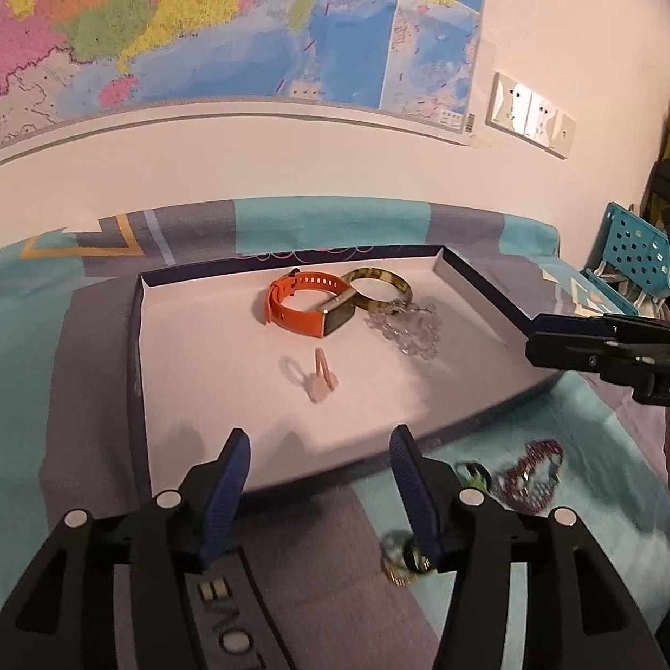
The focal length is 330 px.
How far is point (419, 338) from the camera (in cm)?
25.3
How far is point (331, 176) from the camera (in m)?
0.343
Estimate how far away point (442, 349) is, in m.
0.248
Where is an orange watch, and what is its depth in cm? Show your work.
Pixel: (317, 324)
Edges: (266, 293), (353, 312)
Size in pixels = sqrt((353 - 266)**2 + (312 - 293)**2) = 89 px
Physical size ~ 6.7 cm
Distance from the camera = focal length * physical size / size in pixels = 330 * 6.7 / 89 = 24.8 cm
